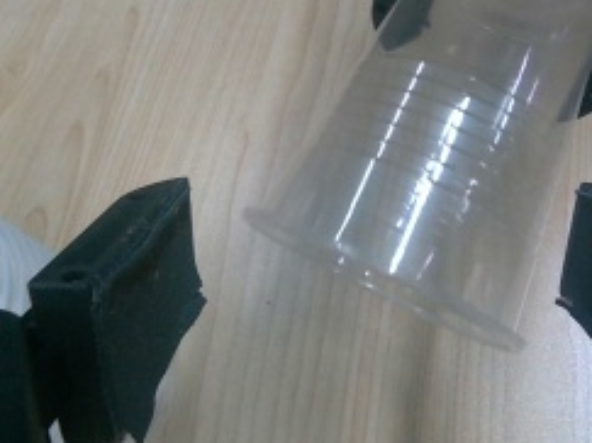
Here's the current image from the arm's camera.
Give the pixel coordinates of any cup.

[425, 198]

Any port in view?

No.

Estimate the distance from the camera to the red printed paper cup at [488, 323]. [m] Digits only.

Not in frame.

